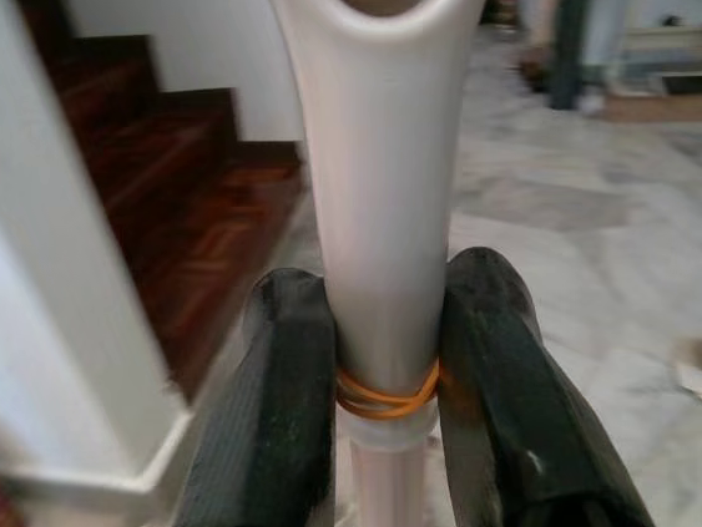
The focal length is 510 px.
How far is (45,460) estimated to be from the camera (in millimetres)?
882

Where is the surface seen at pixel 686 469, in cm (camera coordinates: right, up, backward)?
(56.5, -34.6, -85.2)

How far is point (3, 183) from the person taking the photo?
0.579 metres

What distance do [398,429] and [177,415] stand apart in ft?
2.944

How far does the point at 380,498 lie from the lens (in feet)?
0.401

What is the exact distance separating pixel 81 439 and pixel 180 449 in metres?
0.160

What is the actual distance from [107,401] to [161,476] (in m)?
0.179

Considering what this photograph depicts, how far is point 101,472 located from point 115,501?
71mm

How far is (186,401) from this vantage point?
937mm

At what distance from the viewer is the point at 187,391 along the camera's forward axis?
0.949 meters

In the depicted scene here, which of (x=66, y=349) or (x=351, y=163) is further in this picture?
(x=66, y=349)

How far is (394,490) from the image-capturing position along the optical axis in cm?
11.9

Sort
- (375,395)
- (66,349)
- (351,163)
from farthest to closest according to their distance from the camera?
1. (66,349)
2. (375,395)
3. (351,163)

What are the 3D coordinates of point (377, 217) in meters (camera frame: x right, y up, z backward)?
(0.004, 0.006, -0.071)

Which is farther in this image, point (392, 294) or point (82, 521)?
point (82, 521)

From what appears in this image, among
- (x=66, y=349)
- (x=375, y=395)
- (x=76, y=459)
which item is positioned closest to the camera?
(x=375, y=395)

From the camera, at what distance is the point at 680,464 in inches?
33.85

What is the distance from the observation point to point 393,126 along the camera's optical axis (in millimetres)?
64

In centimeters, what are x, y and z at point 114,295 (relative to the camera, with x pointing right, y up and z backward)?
(-36.4, -5.0, -77.5)

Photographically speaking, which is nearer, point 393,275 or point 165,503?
point 393,275

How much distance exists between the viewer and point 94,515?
0.898m

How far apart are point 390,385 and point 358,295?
0.76 inches
